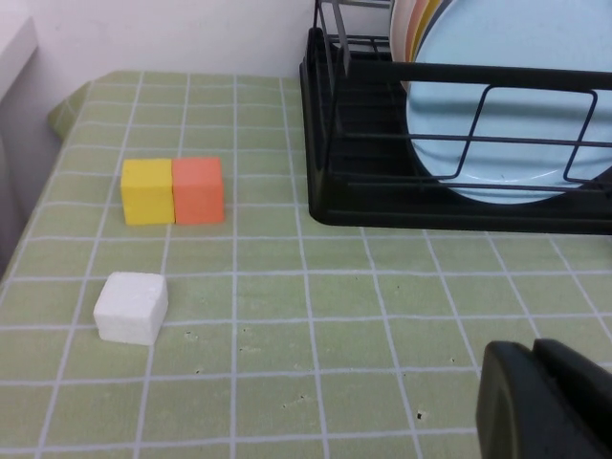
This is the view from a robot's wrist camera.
Q: Not the pixel distance, the real one: how far is the spot at pixel (x=340, y=187) from the spot at pixel (x=292, y=49)?
A: 0.294 metres.
Q: Tell me the distance from the camera to the white cube @ (x=130, y=306).
A: 0.354 metres.
Q: From the camera, how far is the plate @ (x=507, y=115)?
A: 0.457 metres.
Q: Estimate the real-world distance between the plate @ (x=507, y=115) and the white cube @ (x=130, y=306).
A: 0.317 metres.
Q: The spot at pixel (x=142, y=207) and the spot at pixel (x=382, y=57): which is further from the camera?
A: The spot at pixel (x=382, y=57).
Q: What's the camera's distance to the spot at pixel (x=114, y=290)?
A: 0.363 metres.
